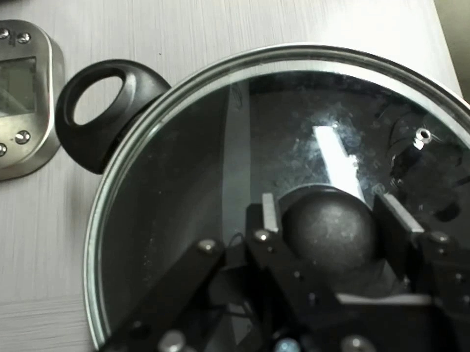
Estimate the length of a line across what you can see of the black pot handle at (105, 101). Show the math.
Real span ≈ 7.9 cm
Endpoints: (66, 151), (137, 62)
Span in pixels = √((137 - 66)² + (151 - 62)²) = 114 px
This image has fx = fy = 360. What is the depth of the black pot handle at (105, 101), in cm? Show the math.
Depth = focal length · real span / span in pixels = 360 · 7.9 / 114 = 24.9 cm
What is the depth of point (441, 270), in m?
0.101
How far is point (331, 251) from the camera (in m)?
0.153
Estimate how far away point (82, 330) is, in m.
0.313
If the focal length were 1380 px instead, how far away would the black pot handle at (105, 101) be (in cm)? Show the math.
Depth = focal length · real span / span in pixels = 1380 · 7.9 / 114 = 95.6 cm
